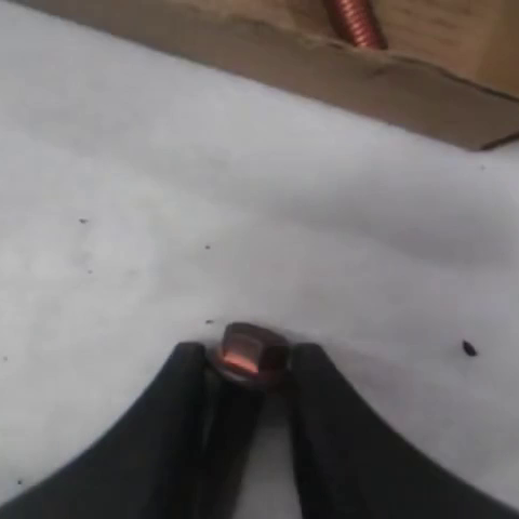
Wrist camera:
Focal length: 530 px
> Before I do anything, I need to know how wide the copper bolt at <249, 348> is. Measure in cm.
1.5 cm
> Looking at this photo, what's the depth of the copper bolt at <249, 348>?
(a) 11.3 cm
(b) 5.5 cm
a
